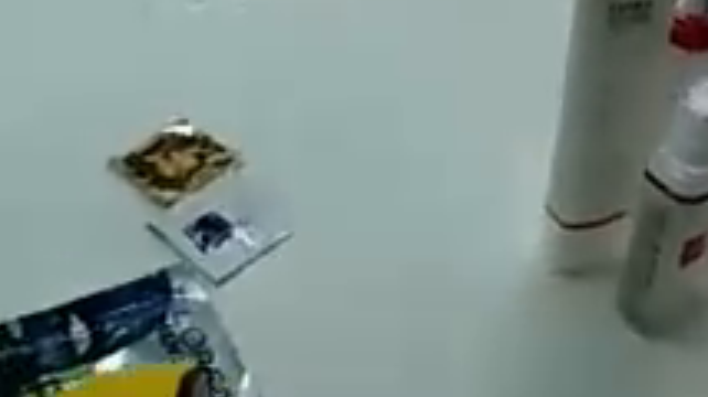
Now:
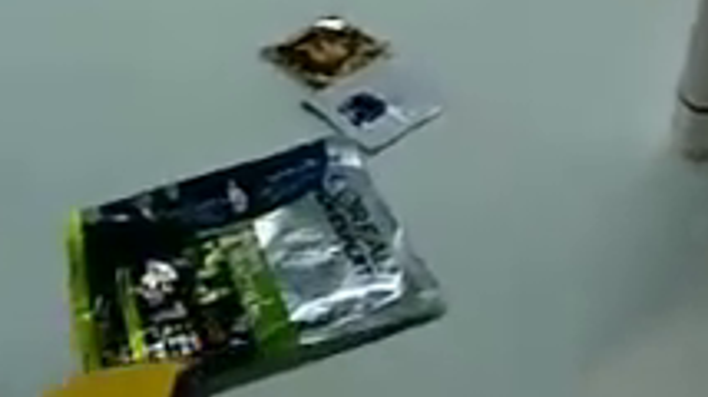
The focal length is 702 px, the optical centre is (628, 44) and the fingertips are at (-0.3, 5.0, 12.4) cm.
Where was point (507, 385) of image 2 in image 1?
out of view
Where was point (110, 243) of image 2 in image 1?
out of view
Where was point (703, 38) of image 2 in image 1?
[568, 147]
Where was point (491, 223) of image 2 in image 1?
[349, 360]
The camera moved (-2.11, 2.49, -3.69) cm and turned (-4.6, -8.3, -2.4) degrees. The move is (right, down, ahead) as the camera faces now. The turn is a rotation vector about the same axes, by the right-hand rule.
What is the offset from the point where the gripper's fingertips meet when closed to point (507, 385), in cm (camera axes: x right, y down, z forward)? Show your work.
In image 1: out of view, so can't triangulate
Depth ~ 24.5 cm
Right of the camera ~ -4.7 cm
Down from the camera ~ 13.2 cm
Offset = (right, down, depth) - fingertips = (-4.7, 13.2, 24.5) - (-0.3, 5.0, 12.4) = (-4.4, 8.2, 12.1) cm
Is that point where the fingertips would close? no
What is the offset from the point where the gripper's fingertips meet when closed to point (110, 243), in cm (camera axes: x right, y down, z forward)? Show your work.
In image 1: out of view, so can't triangulate
Depth ~ 24.7 cm
Right of the camera ~ -23.7 cm
Down from the camera ~ 9.1 cm
Offset = (right, down, depth) - fingertips = (-23.7, 9.1, 24.7) - (-0.3, 5.0, 12.4) = (-23.4, 4.1, 12.3) cm
Is that point where the fingertips would close? no
